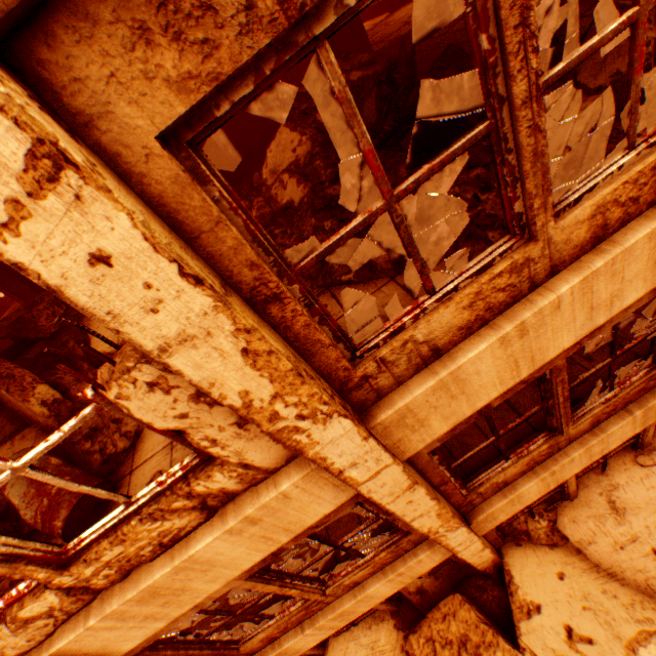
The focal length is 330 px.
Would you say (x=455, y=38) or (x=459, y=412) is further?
(x=455, y=38)

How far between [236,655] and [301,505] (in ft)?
11.5

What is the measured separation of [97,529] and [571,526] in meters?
6.80

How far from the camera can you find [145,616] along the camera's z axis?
265cm

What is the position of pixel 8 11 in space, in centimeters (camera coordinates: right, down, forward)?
(-79, -78, 81)

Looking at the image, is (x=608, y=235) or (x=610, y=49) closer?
(x=608, y=235)

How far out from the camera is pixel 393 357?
214 centimetres

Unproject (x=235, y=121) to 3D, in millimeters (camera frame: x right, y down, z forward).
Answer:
(-3798, -8457, 13430)

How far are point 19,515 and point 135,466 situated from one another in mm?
1510

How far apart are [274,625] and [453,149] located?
5518 millimetres

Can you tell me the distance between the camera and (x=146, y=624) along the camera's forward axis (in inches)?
107

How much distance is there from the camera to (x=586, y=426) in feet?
13.1

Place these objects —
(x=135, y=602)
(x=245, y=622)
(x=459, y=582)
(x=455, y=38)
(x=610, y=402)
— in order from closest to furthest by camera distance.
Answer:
(x=135, y=602) < (x=610, y=402) < (x=245, y=622) < (x=459, y=582) < (x=455, y=38)

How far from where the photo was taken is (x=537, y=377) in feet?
10.2

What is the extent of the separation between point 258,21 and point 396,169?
8.57ft

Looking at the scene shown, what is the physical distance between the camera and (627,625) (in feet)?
13.8

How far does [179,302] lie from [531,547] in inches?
275

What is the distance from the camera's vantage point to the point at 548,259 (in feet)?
6.98

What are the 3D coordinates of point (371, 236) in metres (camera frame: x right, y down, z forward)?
(0.42, -0.87, 3.12)

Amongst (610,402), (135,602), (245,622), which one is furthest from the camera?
(245,622)

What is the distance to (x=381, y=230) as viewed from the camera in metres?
3.17

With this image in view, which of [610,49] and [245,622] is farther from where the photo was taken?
[245,622]

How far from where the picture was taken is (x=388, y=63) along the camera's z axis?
4.96 meters
